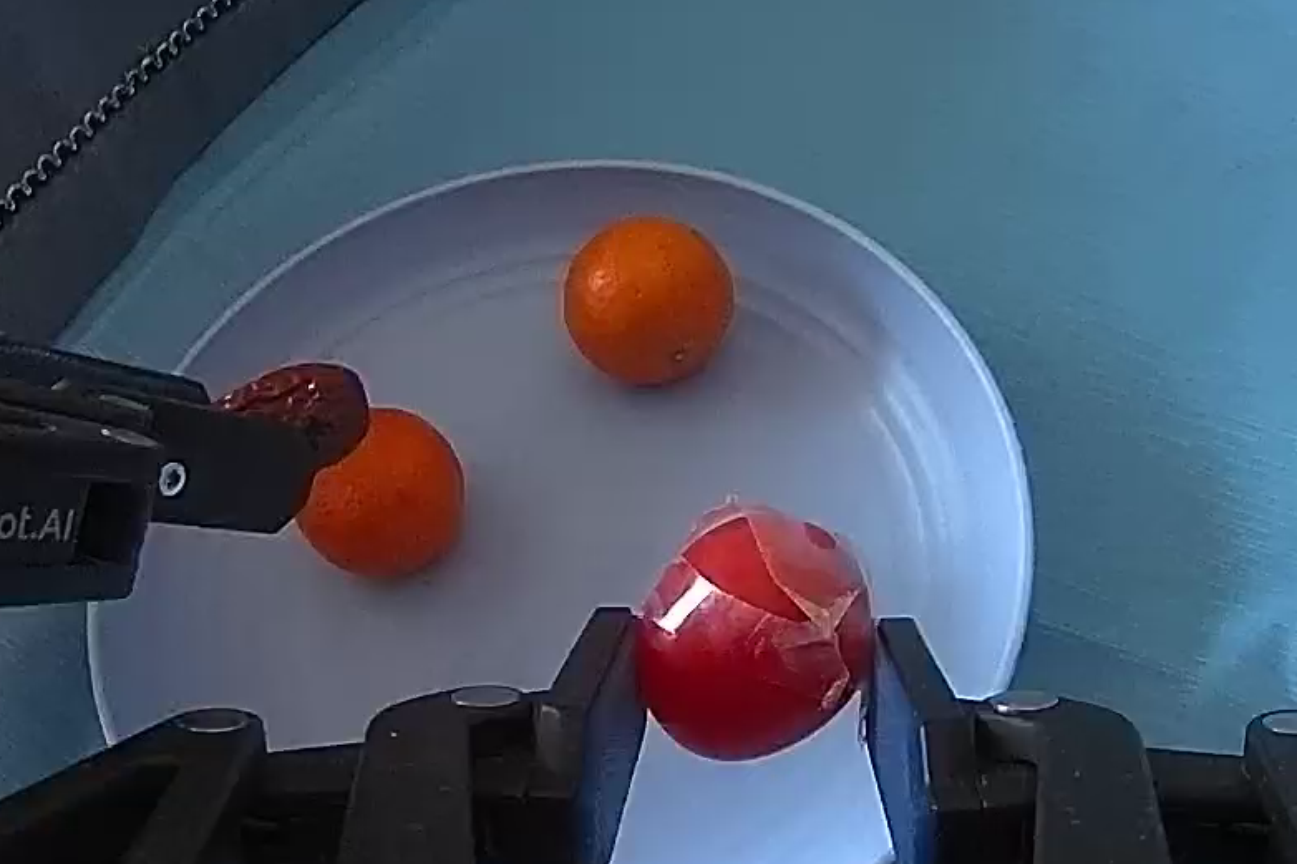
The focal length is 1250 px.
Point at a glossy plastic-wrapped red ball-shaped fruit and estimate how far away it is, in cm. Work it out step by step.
Pixel: (753, 632)
Edges: (673, 739), (835, 537)
Span in pixels = √((835 − 673)² + (739 − 537)²) = 259 px
True span ≈ 2.8 cm
Distance from the camera = focal length × true span / span in pixels = 1250 × 2.8 / 259 = 13.5 cm
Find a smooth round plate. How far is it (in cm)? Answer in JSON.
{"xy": [934, 407], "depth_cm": 26.6}
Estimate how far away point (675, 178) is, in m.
0.30
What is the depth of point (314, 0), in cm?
37.9
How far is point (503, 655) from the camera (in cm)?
25.1
